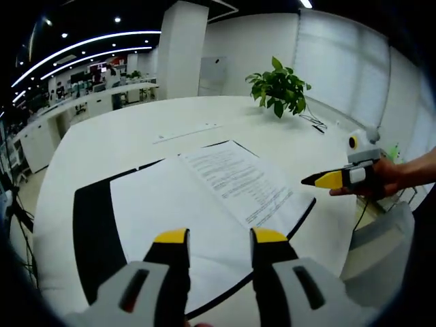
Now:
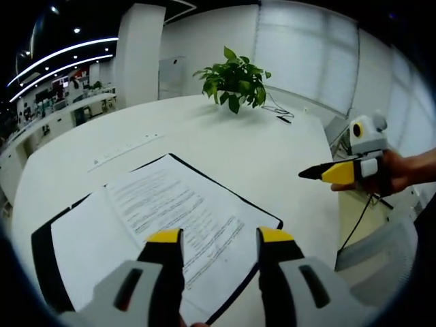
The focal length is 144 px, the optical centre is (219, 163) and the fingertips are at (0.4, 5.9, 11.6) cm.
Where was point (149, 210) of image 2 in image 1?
[225, 175]
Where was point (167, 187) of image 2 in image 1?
[235, 162]
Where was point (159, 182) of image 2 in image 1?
[227, 158]
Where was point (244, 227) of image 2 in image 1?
[292, 195]
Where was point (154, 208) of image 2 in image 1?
[228, 174]
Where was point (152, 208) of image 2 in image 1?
[227, 173]
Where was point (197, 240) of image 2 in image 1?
[261, 198]
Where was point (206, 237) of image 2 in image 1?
[267, 197]
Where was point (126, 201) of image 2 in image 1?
[203, 167]
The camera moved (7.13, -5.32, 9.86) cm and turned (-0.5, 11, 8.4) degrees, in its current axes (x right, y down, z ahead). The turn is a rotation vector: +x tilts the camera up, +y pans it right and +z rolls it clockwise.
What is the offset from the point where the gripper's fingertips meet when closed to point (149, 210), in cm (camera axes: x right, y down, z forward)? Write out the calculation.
Same point in image 1: (225, 175)
Lens distortion: too large to triangulate
Estimated depth ≈ 21.2 cm
Right of the camera ≈ -11.8 cm
Down from the camera ≈ 7.9 cm
Offset = (right, down, depth) − fingertips = (-11.8, 7.9, 21.2) − (0.4, 5.9, 11.6) = (-12.2, 2.0, 9.6) cm
Between the fingers? no
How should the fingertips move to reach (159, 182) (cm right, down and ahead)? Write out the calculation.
Same point in image 1: (227, 158)
Lens distortion: too large to triangulate
Estimated depth ≈ 26.9 cm
Right of the camera ≈ -12.2 cm
Down from the camera ≈ 3.9 cm
Offset = (right, down, depth) − fingertips = (-12.2, 3.9, 26.9) − (0.4, 5.9, 11.6) = (-12.6, -2.0, 15.3) cm
Between the fingers? no
